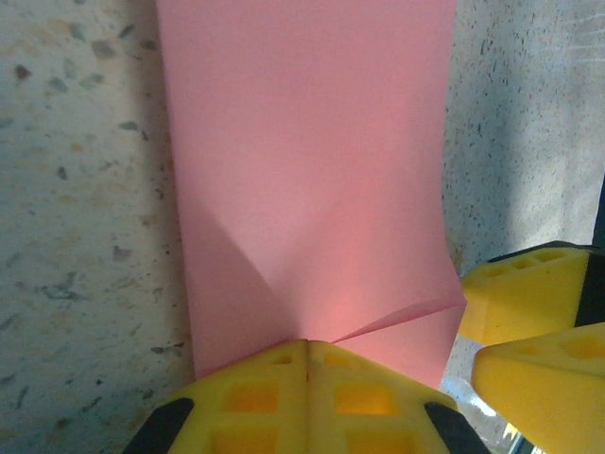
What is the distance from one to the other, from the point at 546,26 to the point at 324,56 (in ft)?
0.610

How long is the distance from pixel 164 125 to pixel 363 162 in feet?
0.173

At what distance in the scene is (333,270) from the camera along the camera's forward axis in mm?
98

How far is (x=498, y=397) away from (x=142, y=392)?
100mm

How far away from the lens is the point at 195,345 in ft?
0.249

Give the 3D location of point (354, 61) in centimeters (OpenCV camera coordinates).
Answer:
(1.3, -4.0, 9.0)

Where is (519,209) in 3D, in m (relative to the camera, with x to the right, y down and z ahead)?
(0.132, -0.010, 0.223)

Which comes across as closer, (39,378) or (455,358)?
(39,378)

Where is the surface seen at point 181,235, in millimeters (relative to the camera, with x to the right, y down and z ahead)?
(-23, 2, 71)

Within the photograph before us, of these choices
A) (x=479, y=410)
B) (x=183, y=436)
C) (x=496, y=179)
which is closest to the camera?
(x=183, y=436)

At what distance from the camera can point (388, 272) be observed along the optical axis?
4.58 inches

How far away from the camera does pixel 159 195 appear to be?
0.219 feet

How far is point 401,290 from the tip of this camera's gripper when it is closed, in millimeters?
46

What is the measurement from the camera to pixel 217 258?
0.242 ft

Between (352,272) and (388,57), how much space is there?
59 millimetres

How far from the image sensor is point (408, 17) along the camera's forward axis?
0.336 feet

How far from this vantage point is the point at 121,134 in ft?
0.198

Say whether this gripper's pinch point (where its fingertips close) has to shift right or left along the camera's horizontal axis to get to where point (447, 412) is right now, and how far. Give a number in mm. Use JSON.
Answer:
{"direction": "right", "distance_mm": 22}

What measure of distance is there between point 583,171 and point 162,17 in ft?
1.335

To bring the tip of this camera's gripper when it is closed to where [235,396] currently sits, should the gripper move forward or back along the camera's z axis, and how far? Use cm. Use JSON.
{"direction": "back", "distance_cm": 2.2}

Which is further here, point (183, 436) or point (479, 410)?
point (479, 410)

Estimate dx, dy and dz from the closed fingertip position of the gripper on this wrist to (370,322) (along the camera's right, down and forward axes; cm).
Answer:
(2.0, -0.5, 2.0)

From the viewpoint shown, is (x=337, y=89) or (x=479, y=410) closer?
(x=337, y=89)

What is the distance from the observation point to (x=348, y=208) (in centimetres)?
9.7

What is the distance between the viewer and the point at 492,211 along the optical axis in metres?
0.189

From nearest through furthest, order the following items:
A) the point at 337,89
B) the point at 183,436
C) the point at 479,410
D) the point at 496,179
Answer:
the point at 183,436 < the point at 337,89 < the point at 496,179 < the point at 479,410

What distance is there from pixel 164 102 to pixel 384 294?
8.4cm
